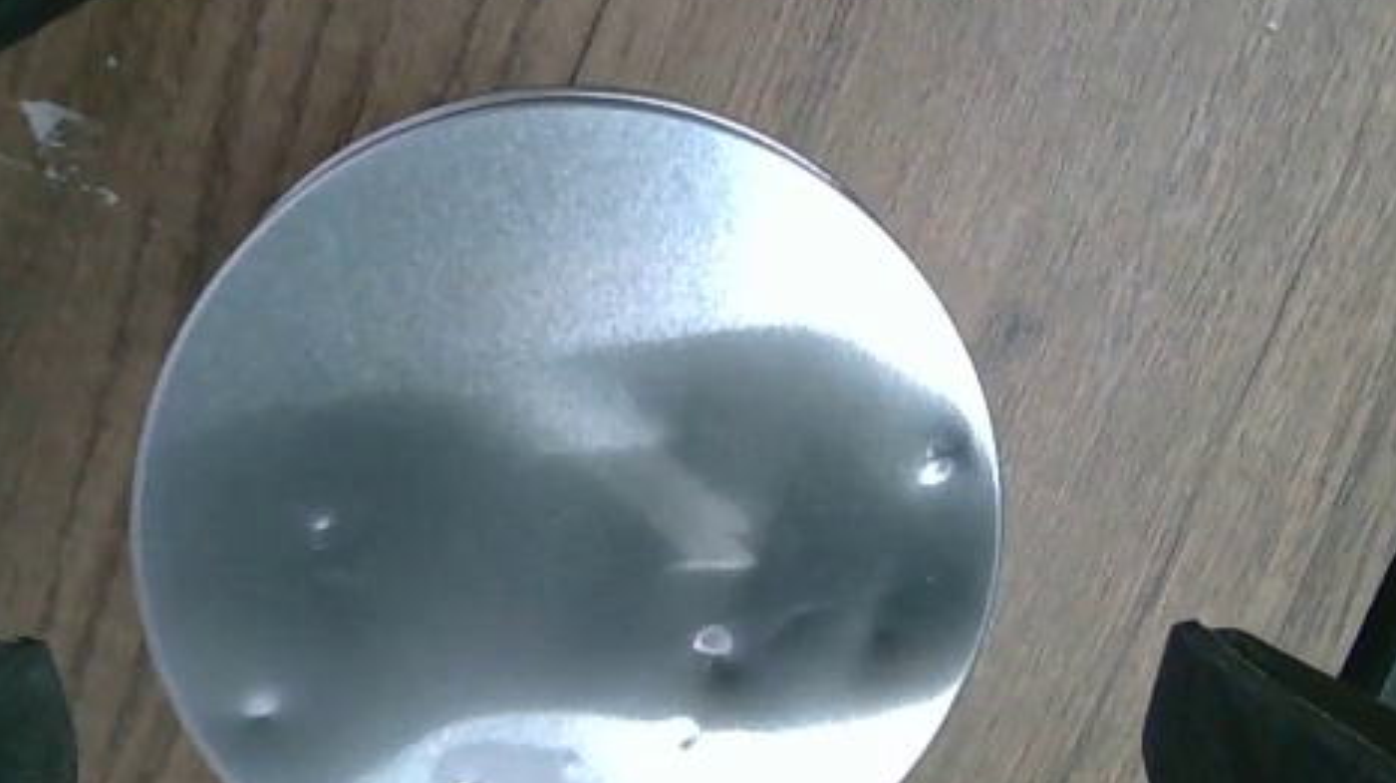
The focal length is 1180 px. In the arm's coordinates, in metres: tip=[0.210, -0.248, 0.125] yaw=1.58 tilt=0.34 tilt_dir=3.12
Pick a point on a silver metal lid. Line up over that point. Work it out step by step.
Silver metal lid: at (569, 506)
Where the gripper would land: (608, 623)
Error right in the picture ≈ -0.004 m
Error up in the picture ≈ 0.011 m
Picture right, in the arm's axes = (cos(yaw), sin(yaw)) = (cos(1.58), sin(1.58)) = (-0.009, 1.000)
Picture up, in the arm's axes = (-sin(yaw), cos(yaw)) = (-1.000, -0.009)
Move = error right × picture right + error up × picture up = -0.004 × (-0.009, 1.000) + 0.011 × (-1.000, -0.009) = (-0.011, -0.004) m
New position = tip + move = (0.210, -0.248) + (-0.011, -0.004) = (0.199, -0.252) m
Distance to move = √((-0.011)² + (-0.004)²) = 0.012 m
Already lined up (within 0.02 m)? 0.012 < 0.02, so yes
